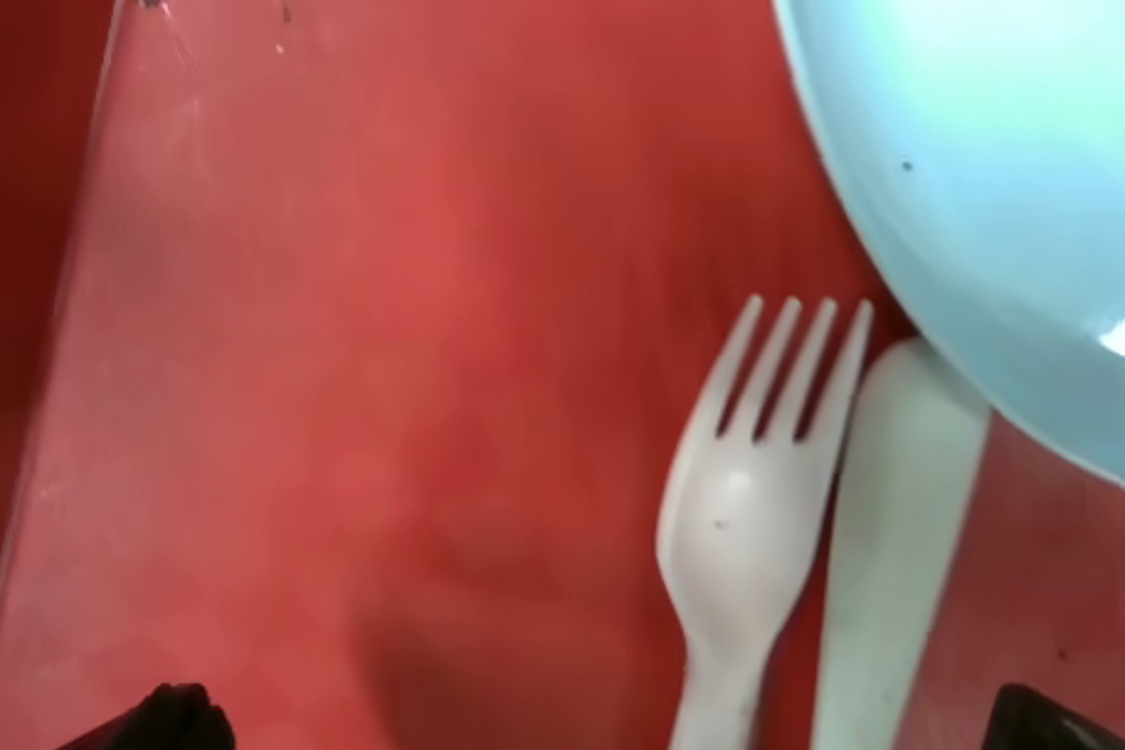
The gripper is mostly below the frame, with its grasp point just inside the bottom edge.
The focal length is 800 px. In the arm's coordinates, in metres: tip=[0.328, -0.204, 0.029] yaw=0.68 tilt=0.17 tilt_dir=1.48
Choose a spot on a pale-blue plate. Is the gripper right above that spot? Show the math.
Pale-blue plate: pixel (1101, 223)
Going straight down, the gripper lands at: (575, 576)
Gap right in the picture ≈ 0.078 m
Gap up in the picture ≈ 0.057 m
Picture right, in the arm's axes = (cos(yaw), sin(yaw)) = (cos(0.68), sin(0.68)) = (0.778, 0.629)
Picture up, in the arm's axes = (-sin(yaw), cos(yaw)) = (-0.629, 0.778)
Move = gap right · picture right + gap up · picture up = 0.078 · (0.778, 0.629) + 0.057 · (-0.629, 0.778) = (0.025, 0.093) m
Goal = tip + move = (0.328, -0.204) + (0.025, 0.093) = (0.353, -0.111) m
Distance to move = √(0.025² + 0.093²) = 0.096 m
Lined up (within 0.02 m)? 0.096 ≥ 0.02, so no
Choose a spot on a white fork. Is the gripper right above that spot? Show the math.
White fork: pixel (743, 543)
Going straight down, the gripper lands at: (575, 576)
Gap right in the picture ≈ 0.026 m
Gap up in the picture ≈ 0.008 m
Picture right, in the arm's axes = (cos(yaw), sin(yaw)) = (cos(0.68), sin(0.68)) = (0.778, 0.629)
Picture up, in the arm's axes = (-sin(yaw), cos(yaw)) = (-0.629, 0.778)
Move = gap right · picture right + gap up · picture up = 0.026 · (0.778, 0.629) + 0.008 · (-0.629, 0.778) = (0.015, 0.023) m
Goal = tip + move = (0.328, -0.204) + (0.015, 0.023) = (0.343, -0.181) m
Distance to move = √(0.015² + 0.023²) = 0.027 m
Lined up (within 0.02 m)? 0.027 ≥ 0.02, so no
